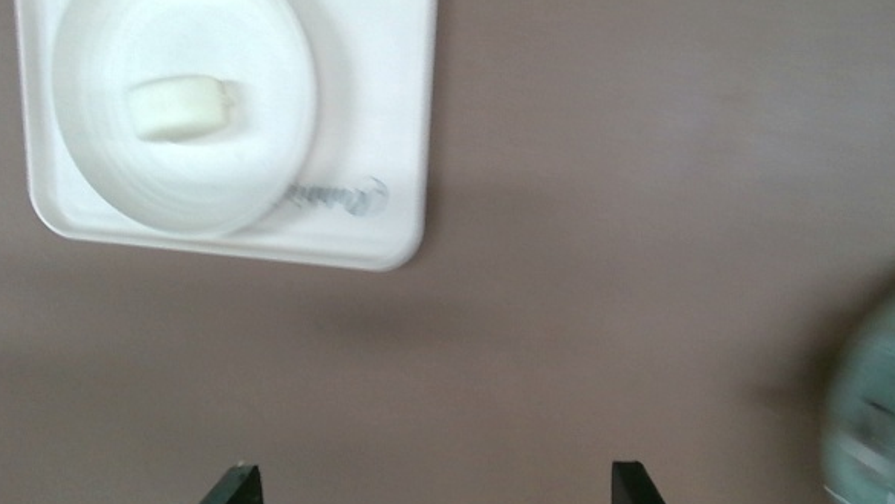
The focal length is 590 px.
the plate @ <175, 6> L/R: Left.
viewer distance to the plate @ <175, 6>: 41.0 cm.
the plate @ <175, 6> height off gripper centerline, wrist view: Up 20.5 cm.
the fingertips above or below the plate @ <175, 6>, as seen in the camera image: Below.
